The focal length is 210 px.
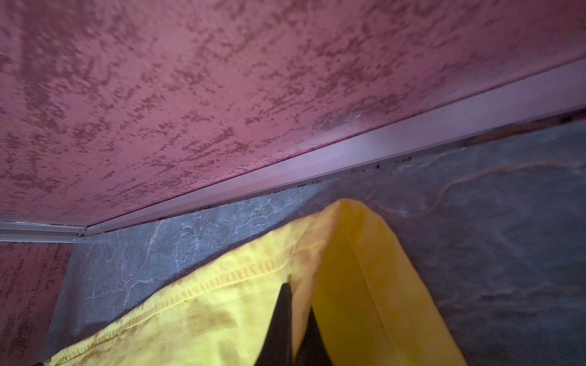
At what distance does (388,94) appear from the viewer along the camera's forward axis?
10.6 cm

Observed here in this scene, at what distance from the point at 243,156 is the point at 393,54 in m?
0.123

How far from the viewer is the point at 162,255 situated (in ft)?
0.756

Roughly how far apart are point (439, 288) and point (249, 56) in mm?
119

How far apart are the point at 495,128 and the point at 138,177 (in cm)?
26.9

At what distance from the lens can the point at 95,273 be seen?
35.0 centimetres

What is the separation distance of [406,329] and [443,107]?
3.98 inches

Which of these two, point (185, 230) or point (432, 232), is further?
point (185, 230)

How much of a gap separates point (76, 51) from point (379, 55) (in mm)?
117

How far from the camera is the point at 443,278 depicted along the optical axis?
8.6 centimetres

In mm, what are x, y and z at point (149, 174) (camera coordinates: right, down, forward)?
(-135, -4, 200)

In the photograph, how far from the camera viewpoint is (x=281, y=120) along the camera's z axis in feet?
0.406

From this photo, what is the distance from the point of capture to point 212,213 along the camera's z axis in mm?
194

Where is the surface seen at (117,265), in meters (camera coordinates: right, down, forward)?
(-0.249, 0.119, 0.299)

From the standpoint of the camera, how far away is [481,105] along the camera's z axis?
0.312 ft

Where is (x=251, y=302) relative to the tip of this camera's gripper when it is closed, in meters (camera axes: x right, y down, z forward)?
(-0.024, 0.028, 0.045)

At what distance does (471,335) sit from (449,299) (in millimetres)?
12

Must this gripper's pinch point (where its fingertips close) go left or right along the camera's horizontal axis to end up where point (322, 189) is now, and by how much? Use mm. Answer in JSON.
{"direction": "right", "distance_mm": 22}

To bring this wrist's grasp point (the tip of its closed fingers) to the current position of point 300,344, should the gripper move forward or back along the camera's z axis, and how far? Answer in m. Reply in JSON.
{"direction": "back", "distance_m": 0.032}

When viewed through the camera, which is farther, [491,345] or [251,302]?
[251,302]

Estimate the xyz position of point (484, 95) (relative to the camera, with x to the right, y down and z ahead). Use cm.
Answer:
(9.1, -3.6, 9.6)

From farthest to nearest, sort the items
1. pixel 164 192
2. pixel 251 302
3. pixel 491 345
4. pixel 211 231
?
pixel 164 192 → pixel 211 231 → pixel 251 302 → pixel 491 345

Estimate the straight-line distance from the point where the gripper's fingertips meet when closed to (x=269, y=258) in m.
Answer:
0.045

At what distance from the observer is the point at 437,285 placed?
8.7cm

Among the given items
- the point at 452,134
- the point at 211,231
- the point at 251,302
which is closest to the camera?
the point at 452,134

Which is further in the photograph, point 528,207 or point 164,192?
point 164,192

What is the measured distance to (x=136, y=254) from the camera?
0.891 feet
